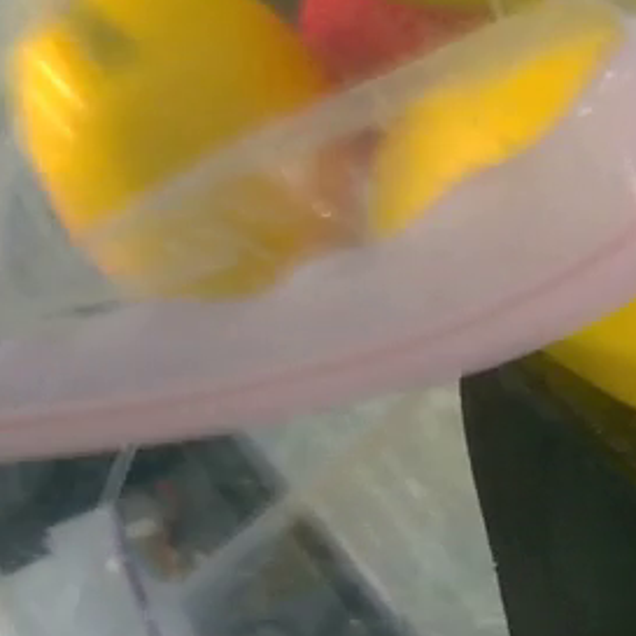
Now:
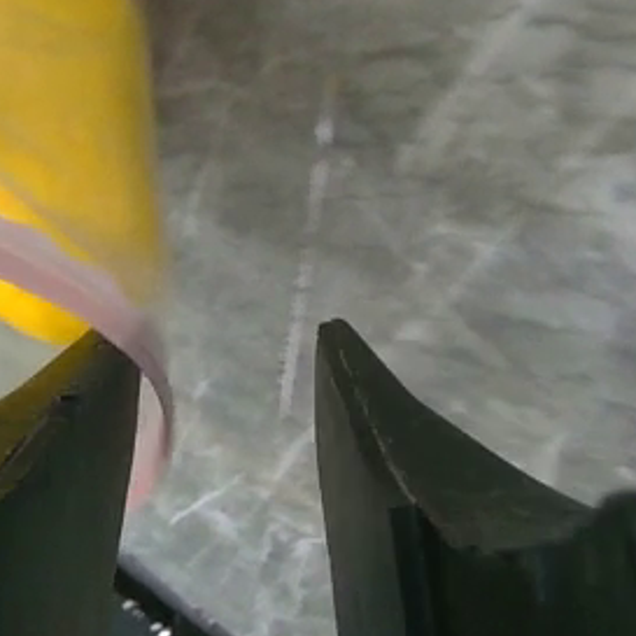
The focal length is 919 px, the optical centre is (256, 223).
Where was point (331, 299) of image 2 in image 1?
out of view
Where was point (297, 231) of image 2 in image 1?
out of view
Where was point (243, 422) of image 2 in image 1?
hidden
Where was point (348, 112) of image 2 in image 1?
out of view
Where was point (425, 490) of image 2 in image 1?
on the gripper
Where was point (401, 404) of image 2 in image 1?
on the gripper
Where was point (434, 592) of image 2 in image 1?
on the gripper
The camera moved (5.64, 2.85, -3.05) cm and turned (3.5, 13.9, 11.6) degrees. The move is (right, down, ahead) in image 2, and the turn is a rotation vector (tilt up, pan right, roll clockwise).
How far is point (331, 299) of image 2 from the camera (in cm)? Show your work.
In image 1: out of view, so can't triangulate
Depth by eye ≈ 24.6 cm
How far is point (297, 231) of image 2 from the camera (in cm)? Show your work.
In image 1: out of view, so can't triangulate
Depth by eye ≈ 24.6 cm
